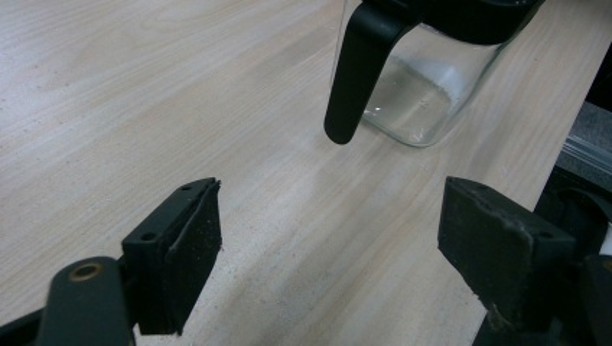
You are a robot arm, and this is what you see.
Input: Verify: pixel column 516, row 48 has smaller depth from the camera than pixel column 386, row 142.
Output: No.
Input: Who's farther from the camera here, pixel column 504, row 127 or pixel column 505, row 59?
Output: pixel column 505, row 59
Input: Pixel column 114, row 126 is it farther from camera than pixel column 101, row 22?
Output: No.
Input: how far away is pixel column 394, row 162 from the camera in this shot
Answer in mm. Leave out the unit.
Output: 168
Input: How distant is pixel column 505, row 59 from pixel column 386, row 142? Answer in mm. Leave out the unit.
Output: 132
